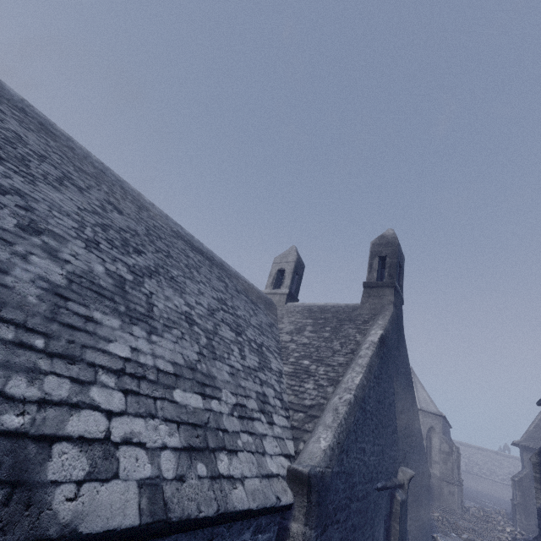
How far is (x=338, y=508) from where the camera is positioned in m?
4.80

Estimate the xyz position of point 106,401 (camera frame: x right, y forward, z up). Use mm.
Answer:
(-1661, 2732, -1328)

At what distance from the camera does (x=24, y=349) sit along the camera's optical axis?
2.46 metres

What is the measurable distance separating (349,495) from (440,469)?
28.1 metres

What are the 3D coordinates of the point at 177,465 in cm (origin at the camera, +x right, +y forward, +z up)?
(-99, 286, -206)

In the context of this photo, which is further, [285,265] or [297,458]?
[285,265]

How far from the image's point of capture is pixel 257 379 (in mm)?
5992

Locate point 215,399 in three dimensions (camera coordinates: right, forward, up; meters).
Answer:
(-0.86, 4.25, -2.03)

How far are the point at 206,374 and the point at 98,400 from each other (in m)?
2.01

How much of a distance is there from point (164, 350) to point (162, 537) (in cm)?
215

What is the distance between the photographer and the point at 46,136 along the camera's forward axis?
6758 mm

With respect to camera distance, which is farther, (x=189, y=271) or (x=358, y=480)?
(x=189, y=271)

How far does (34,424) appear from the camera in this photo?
2.11 meters

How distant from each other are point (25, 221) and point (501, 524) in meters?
37.3

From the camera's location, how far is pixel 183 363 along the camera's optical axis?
425 cm

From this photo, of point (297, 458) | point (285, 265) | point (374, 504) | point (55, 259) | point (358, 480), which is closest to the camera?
point (55, 259)

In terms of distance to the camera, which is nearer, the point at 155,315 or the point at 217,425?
the point at 217,425

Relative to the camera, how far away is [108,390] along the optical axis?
2.84m

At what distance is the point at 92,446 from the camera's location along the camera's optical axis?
2.33 m

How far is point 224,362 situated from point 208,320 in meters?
1.15

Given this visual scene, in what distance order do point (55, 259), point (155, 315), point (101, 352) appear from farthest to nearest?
point (155, 315) → point (55, 259) → point (101, 352)

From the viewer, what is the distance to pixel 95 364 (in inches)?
116

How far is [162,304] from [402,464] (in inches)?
422
